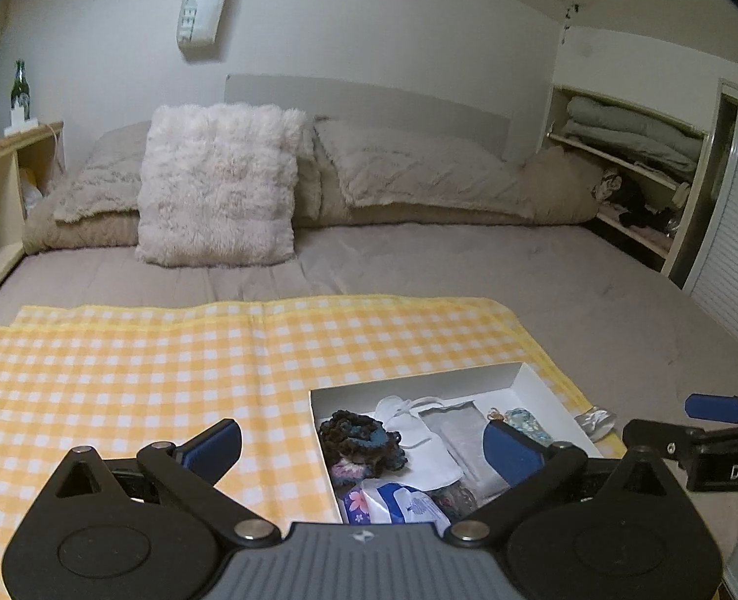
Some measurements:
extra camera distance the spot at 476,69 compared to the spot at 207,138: 56.3 cm
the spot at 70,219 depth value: 62.5 cm
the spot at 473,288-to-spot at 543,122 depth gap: 69.3 cm
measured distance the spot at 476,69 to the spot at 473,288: 103.5 cm
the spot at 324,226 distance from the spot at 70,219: 66.0 cm
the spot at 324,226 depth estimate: 95.9 cm
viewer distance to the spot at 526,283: 84.7 cm
